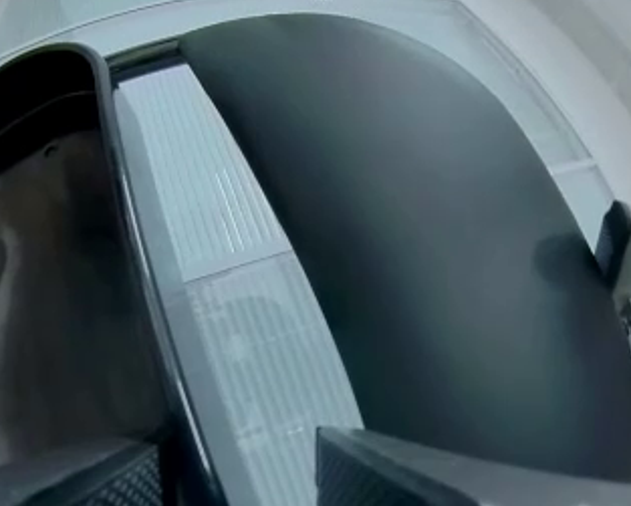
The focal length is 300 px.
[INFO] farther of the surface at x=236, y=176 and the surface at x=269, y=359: The surface at x=236, y=176
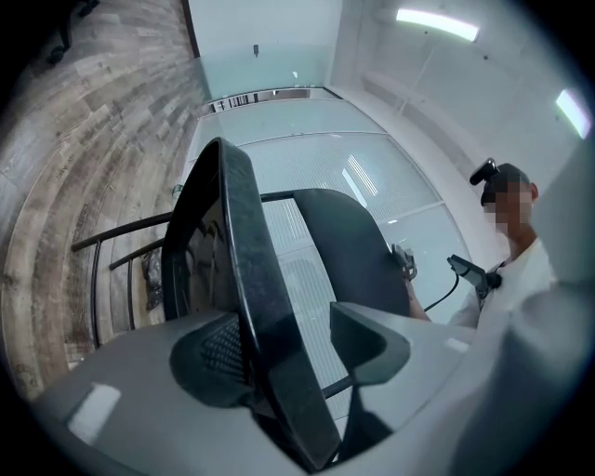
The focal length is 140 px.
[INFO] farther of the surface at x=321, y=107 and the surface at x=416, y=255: The surface at x=321, y=107
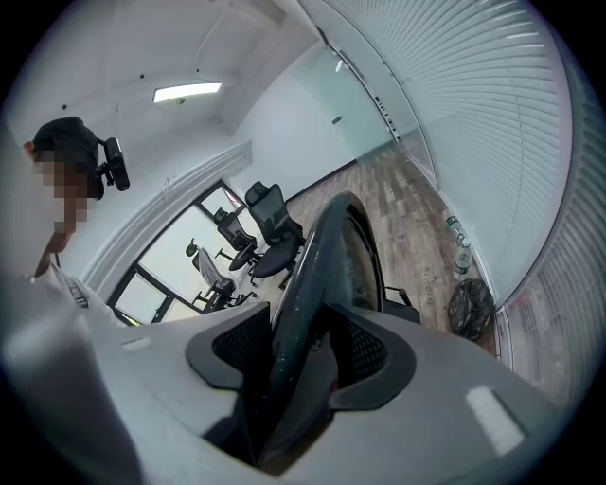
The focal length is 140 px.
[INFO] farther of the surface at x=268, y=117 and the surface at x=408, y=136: The surface at x=268, y=117
